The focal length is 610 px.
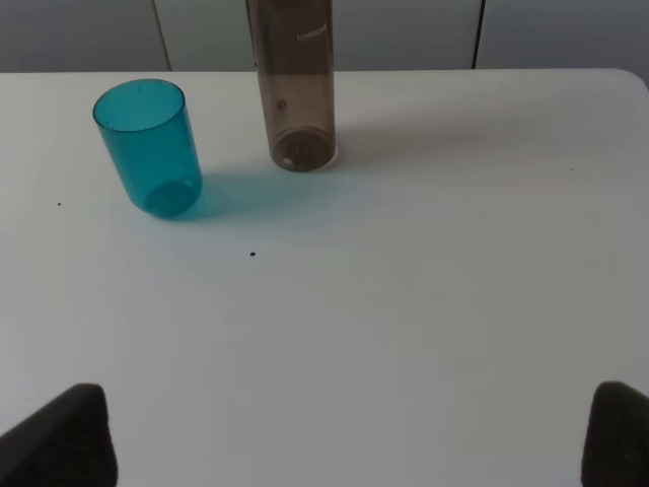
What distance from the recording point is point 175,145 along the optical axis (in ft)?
1.582

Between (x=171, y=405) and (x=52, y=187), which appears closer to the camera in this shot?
(x=171, y=405)

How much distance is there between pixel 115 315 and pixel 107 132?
13.6 cm

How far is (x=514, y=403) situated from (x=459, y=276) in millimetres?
108

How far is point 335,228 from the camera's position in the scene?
0.509 meters

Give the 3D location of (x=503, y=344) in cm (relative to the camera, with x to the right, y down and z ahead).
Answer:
(12.5, 6.7, 42.5)

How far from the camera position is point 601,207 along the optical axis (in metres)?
0.511

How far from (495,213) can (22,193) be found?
41.8cm

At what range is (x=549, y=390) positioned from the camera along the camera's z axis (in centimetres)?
40.1

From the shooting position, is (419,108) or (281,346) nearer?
(281,346)

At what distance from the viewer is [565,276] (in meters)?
0.463

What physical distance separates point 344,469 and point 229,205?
0.254 meters

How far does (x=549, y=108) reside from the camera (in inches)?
23.85

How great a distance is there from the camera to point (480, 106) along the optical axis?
61.4cm

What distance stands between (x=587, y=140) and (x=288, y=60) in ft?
0.956

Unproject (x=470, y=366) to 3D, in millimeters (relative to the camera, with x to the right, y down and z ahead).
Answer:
(100, 80, 414)

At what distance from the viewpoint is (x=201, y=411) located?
0.401 metres

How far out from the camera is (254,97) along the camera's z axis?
64.1 cm

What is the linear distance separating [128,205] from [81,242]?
0.172 feet

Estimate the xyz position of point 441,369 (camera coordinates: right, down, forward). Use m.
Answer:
(0.081, 0.082, 0.413)

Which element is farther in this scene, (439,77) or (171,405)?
(439,77)
